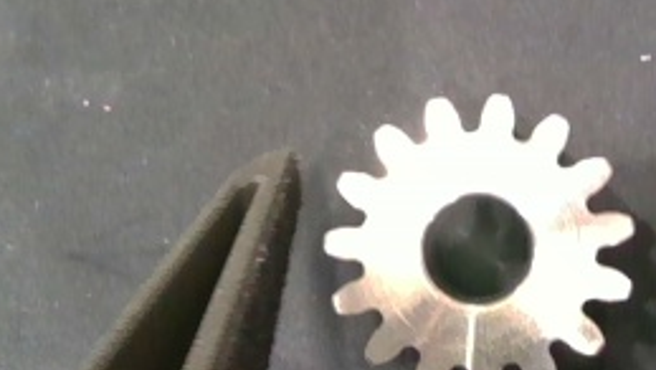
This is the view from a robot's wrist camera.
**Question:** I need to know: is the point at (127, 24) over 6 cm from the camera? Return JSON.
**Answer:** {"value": true}

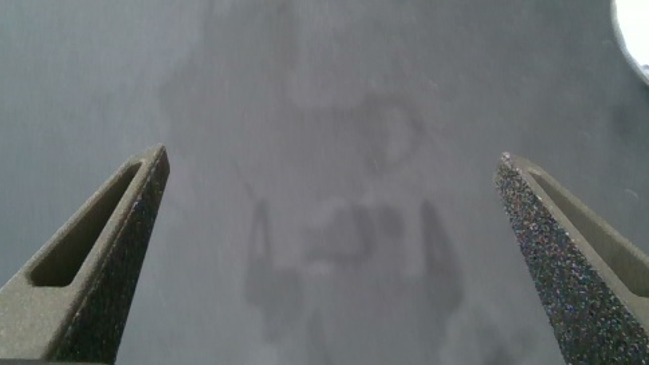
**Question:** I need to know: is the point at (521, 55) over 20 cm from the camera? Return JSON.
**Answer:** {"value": true}

